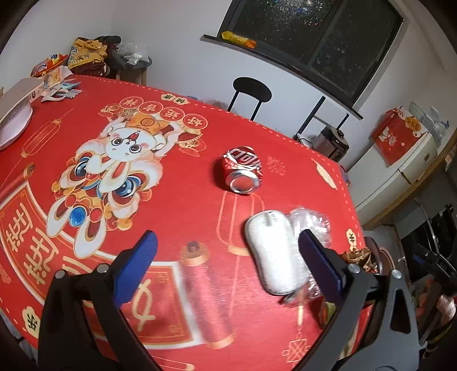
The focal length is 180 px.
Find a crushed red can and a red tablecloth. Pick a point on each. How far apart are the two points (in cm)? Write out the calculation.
Crushed red can: at (242, 170), depth ≈ 32.9 cm
Red tablecloth: at (177, 183), depth ≈ 32.8 cm
Gap in the image plane ≈ 12.6 cm
Depth gap = 32.9 - 32.8 = 0.1 cm
Distance = sqrt(gap in the image plane^2 + depth gap^2) = sqrt(12.6^2 + 0.1^2) = 12.6 cm
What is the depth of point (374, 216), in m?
1.54
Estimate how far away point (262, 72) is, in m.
1.10
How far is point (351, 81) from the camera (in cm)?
116.4
